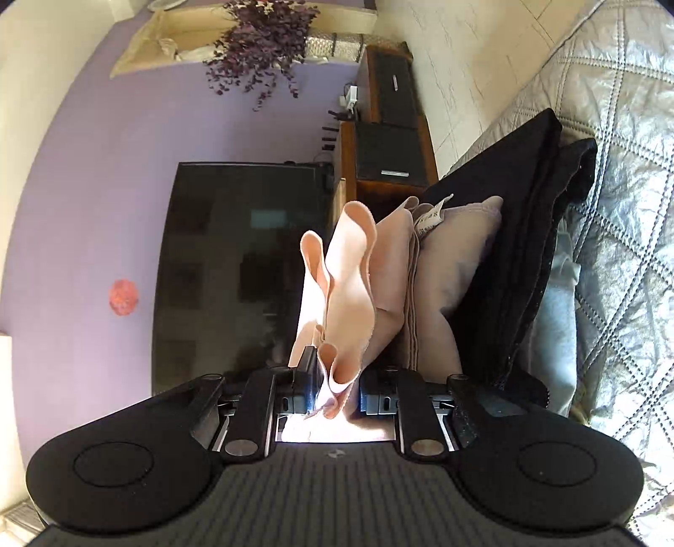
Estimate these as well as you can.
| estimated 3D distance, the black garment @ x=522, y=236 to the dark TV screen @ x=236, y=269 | 110 cm |
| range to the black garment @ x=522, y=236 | 10 cm |
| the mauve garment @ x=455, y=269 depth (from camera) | 11 cm |
